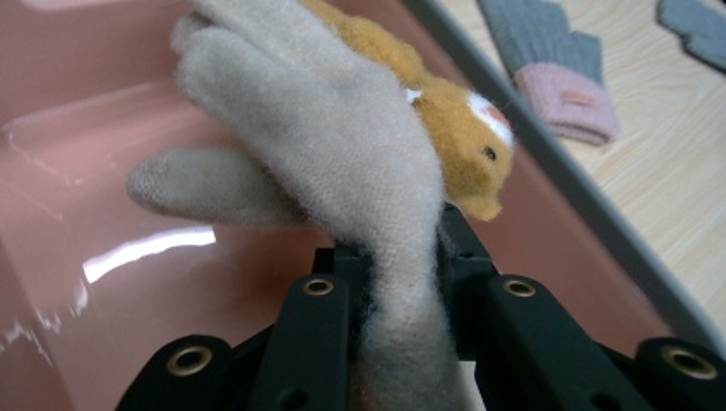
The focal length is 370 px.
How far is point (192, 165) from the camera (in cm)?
9.5
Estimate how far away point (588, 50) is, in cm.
32.3
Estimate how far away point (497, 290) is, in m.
0.07
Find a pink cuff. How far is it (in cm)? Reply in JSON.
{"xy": [571, 101], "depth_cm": 26.9}
